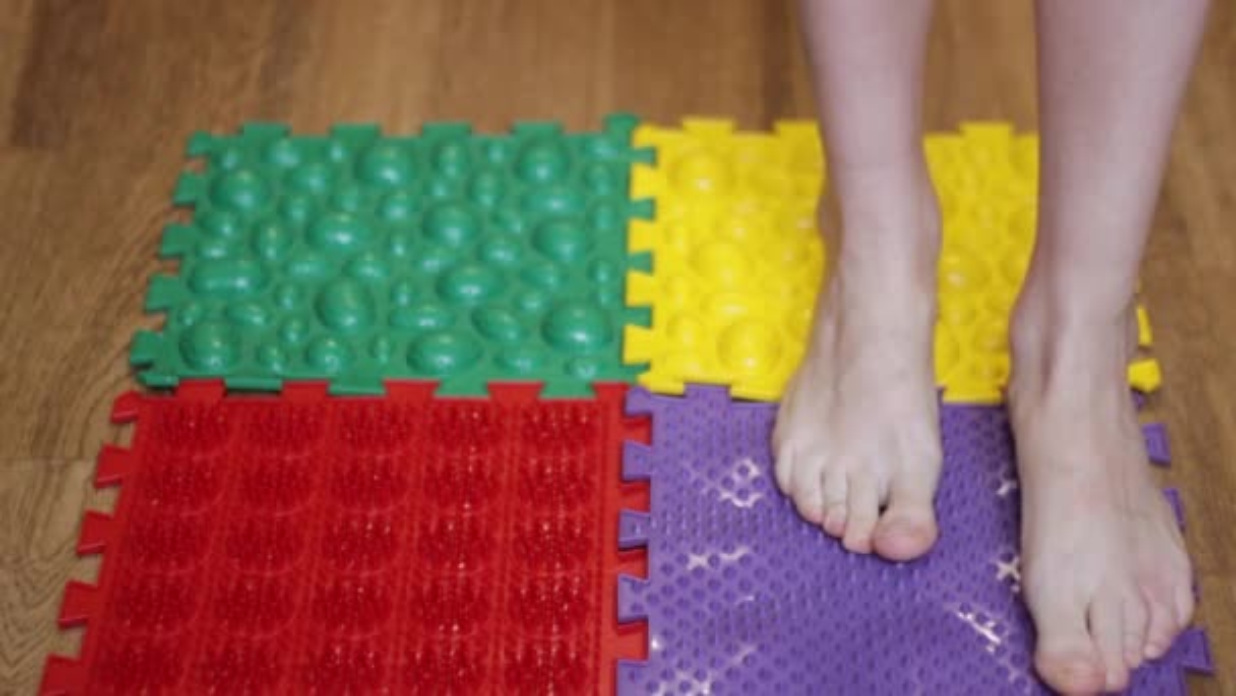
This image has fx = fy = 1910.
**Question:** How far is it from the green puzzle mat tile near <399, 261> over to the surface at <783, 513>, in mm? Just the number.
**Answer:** 251

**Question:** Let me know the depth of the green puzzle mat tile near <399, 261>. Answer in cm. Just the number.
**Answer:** 99.2

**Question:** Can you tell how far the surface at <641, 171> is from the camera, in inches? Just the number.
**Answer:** 40.4

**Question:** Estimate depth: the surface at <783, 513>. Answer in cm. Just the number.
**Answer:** 88.2

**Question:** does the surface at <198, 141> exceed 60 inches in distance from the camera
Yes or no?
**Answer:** No.

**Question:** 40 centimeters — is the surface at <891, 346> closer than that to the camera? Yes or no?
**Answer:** No.

